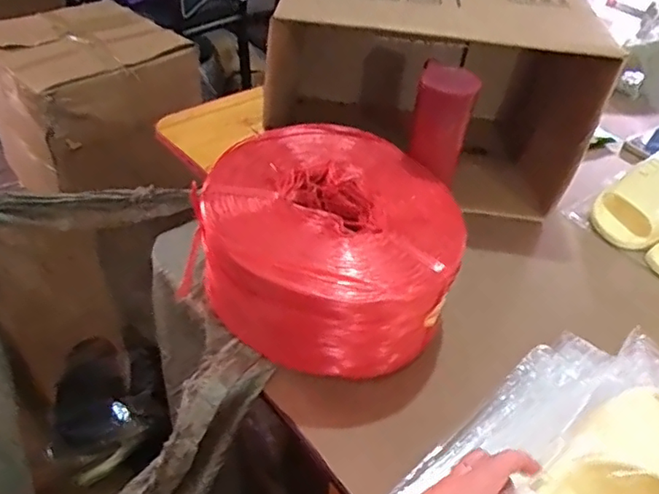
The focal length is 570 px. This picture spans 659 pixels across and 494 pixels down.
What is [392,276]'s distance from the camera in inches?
21.11

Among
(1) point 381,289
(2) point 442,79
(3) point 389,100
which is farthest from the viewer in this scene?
(3) point 389,100

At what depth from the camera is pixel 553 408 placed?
0.563m

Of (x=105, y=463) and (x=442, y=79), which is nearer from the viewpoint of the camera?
(x=442, y=79)

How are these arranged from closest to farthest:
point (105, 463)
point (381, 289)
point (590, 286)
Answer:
point (381, 289)
point (590, 286)
point (105, 463)

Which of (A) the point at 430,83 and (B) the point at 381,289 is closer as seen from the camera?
(B) the point at 381,289

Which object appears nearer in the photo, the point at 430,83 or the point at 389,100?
the point at 430,83

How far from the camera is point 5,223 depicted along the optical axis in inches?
29.98

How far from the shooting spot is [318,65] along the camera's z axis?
0.868 m

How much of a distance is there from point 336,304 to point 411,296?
0.070m

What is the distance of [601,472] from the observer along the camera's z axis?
420mm

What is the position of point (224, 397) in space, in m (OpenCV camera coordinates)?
(-0.105, 0.150, 0.563)

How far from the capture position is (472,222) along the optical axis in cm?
77.4

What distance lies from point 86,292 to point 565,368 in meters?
0.789

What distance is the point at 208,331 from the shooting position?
0.622 metres

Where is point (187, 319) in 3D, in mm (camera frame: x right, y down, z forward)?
(-164, 84, 654)

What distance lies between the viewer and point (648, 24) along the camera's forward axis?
1428mm

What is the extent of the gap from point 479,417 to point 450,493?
15.8 cm

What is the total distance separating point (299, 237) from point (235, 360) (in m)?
0.147

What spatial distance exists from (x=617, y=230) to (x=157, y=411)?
0.750 metres

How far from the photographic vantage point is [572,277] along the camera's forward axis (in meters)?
0.763

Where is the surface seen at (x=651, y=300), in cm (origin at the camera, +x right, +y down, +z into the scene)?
(41.2, 6.9, 74.3)

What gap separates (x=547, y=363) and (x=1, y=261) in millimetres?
776
